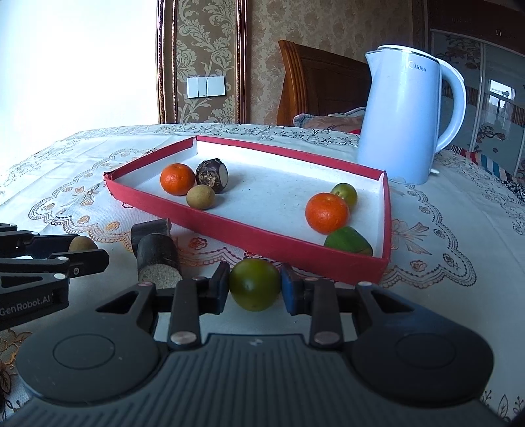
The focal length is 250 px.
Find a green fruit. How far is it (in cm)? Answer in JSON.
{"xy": [254, 279], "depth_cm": 12.5}
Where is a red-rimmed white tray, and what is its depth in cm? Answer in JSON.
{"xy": [258, 215], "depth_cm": 26.2}
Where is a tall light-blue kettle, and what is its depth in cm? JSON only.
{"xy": [400, 141], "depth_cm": 34.3}
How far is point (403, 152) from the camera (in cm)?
34.7
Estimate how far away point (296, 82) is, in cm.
111.8
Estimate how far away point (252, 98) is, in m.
1.16
